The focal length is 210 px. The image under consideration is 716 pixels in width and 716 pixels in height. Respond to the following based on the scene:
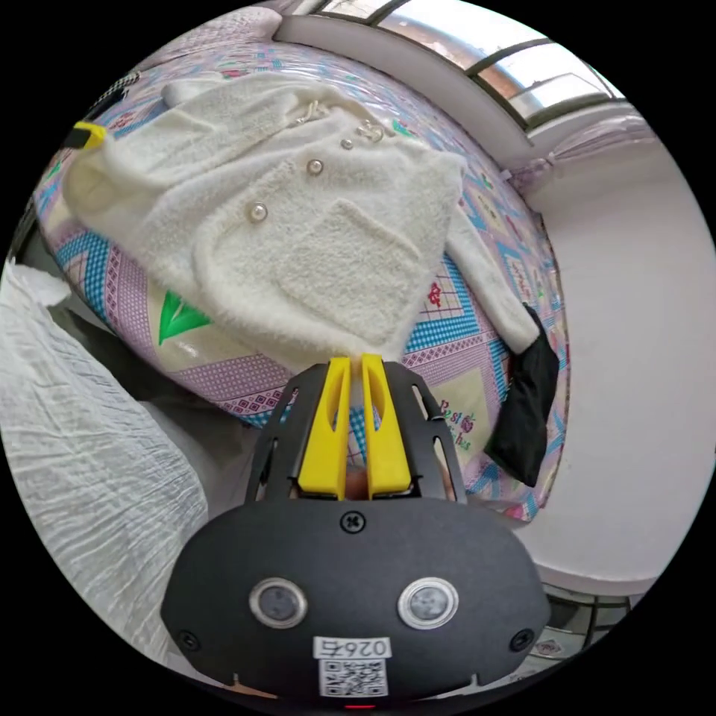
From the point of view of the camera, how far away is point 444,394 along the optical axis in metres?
0.320

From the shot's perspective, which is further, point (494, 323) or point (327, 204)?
point (494, 323)

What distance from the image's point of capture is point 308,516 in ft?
0.151

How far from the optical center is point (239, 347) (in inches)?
7.43

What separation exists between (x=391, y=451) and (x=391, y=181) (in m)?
0.378

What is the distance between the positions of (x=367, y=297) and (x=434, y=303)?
0.468ft

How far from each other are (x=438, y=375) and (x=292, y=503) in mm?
299

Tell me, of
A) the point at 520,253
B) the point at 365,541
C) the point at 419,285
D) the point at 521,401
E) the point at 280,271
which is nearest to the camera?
the point at 365,541

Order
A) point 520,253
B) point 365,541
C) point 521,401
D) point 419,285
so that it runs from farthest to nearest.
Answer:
point 520,253
point 521,401
point 419,285
point 365,541

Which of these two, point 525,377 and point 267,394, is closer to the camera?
point 267,394

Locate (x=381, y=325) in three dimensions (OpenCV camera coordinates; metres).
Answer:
(0.024, -0.044, 0.241)

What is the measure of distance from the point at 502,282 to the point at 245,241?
0.523 metres

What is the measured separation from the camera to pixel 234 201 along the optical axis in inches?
6.26

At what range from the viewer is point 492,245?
1.620ft

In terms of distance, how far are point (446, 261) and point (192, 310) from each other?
0.410 m

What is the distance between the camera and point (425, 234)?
0.900 ft

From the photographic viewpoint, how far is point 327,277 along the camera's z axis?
0.706 ft

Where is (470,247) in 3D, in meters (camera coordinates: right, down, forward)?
(0.246, -0.257, 0.394)

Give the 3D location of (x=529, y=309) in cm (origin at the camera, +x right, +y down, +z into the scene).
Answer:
(46.0, -14.5, 45.5)

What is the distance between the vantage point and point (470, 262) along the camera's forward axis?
0.377 meters

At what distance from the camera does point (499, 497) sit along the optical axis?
0.431 meters

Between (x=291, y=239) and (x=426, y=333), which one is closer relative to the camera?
(x=291, y=239)

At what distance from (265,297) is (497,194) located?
119.2 cm
